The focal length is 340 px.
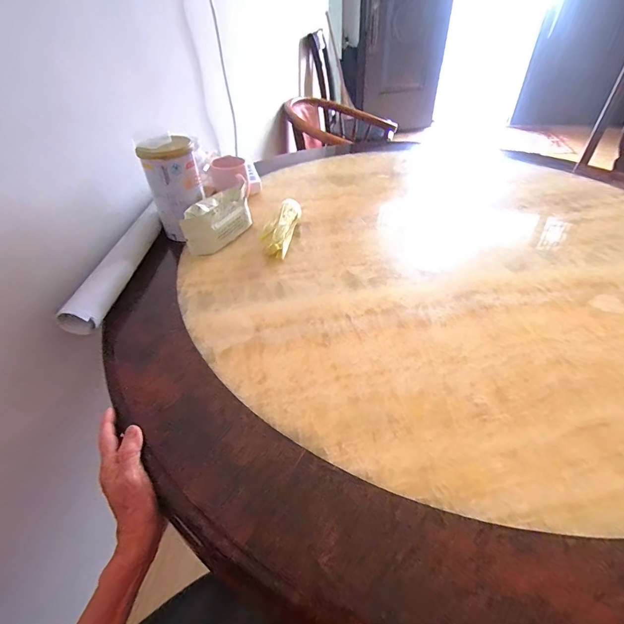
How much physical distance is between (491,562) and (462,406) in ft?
0.51

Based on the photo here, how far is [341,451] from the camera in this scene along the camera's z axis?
366 millimetres

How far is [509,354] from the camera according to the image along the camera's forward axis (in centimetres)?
46.2

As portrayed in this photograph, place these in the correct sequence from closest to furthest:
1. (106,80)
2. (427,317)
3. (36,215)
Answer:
(427,317)
(36,215)
(106,80)

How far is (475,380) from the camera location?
0.43 metres

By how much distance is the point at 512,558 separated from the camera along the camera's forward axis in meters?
0.29

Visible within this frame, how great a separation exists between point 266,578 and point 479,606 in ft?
0.58

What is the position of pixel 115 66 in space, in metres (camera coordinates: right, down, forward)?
(-0.413, -0.516, 0.704)

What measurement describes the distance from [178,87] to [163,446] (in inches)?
39.01

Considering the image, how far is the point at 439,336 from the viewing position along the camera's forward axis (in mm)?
489

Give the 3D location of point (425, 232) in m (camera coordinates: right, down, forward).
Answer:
(0.246, -0.173, 0.729)

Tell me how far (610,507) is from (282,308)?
17.40 inches

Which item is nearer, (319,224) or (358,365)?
(358,365)

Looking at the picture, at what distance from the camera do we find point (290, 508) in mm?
325

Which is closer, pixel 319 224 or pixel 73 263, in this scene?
pixel 319 224

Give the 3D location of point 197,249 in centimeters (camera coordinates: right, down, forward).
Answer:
(-21.8, -12.0, 64.1)

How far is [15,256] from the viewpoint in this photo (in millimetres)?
687

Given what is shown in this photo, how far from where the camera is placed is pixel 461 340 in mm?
481

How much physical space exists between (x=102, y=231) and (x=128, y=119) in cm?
27.2

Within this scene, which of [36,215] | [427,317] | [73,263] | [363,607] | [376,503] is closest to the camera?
[363,607]

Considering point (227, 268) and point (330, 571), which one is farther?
point (227, 268)

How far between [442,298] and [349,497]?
1.152 ft

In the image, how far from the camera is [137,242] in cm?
62.5
